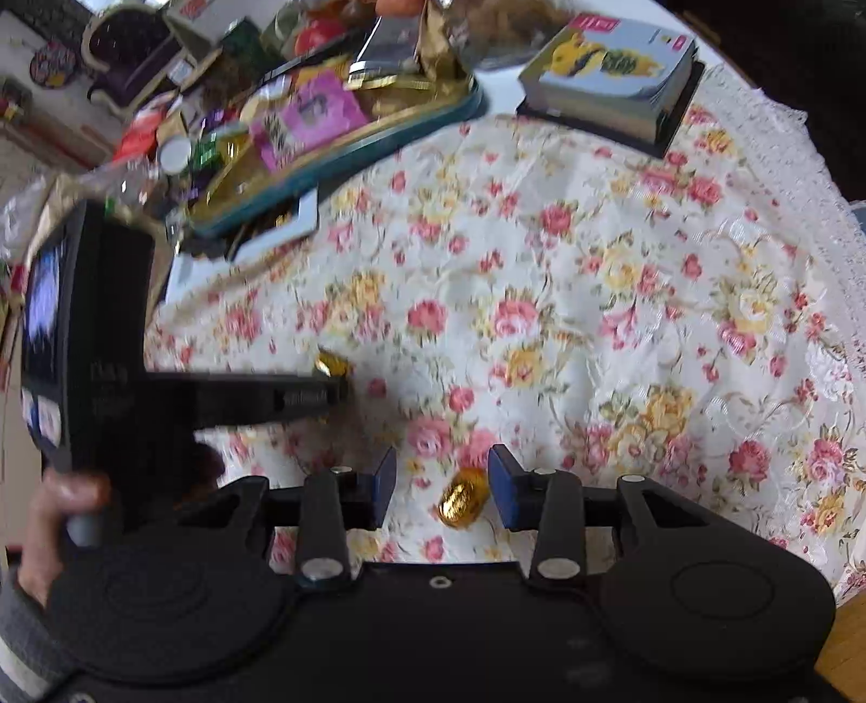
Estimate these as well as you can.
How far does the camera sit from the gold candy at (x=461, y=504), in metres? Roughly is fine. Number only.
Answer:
0.21
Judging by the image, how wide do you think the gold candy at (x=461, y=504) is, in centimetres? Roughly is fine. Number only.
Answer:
2
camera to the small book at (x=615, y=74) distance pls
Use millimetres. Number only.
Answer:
220
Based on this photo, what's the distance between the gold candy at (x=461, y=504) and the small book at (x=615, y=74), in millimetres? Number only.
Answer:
307
